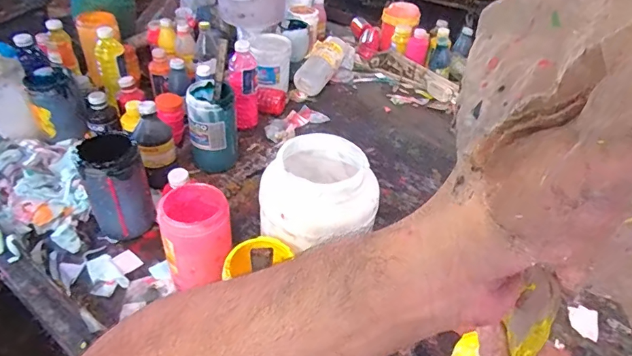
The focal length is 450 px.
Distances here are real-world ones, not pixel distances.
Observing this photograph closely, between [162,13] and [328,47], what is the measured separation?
54.5cm

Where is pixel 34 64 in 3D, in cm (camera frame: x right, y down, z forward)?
(-55.0, -22.3, 87.1)

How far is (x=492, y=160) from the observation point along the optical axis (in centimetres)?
20.0

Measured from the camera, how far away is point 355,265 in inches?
8.62

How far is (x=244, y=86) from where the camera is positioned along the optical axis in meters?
0.957

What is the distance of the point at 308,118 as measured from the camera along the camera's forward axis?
42.35 inches

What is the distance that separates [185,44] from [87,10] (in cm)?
22.7

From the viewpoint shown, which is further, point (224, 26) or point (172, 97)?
point (224, 26)

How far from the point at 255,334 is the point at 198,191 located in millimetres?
436

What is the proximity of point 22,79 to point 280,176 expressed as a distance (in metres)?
0.596

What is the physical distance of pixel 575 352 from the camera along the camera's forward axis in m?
0.665

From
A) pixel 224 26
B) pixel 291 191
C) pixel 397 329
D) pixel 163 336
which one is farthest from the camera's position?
pixel 224 26

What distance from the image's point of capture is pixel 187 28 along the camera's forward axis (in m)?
1.159

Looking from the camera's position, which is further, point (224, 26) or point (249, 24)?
point (224, 26)

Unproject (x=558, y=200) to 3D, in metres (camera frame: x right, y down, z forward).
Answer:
(0.092, 0.009, 0.169)

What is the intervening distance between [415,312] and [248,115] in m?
0.851

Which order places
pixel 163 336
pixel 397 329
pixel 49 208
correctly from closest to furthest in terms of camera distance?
pixel 397 329 → pixel 163 336 → pixel 49 208

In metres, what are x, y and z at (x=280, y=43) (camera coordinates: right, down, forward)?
(-0.089, -0.336, 1.110)

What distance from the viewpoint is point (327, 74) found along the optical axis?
3.860 ft

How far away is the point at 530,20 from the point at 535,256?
9.8cm

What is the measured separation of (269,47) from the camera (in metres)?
1.103

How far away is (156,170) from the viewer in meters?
0.838

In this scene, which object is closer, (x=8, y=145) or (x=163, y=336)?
(x=163, y=336)
